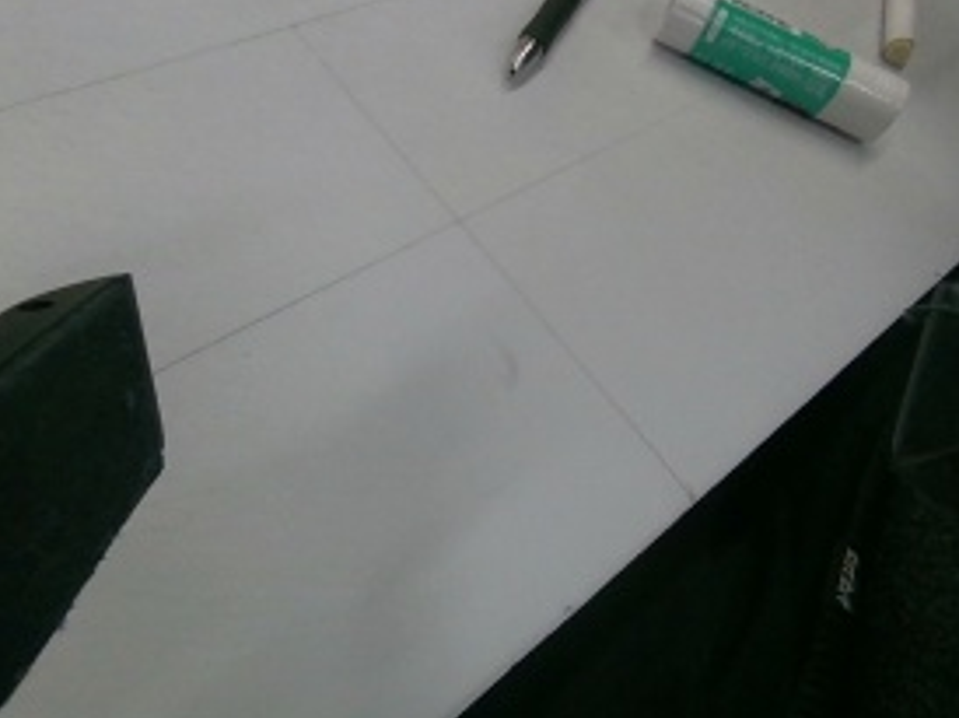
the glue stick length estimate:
9.3 cm
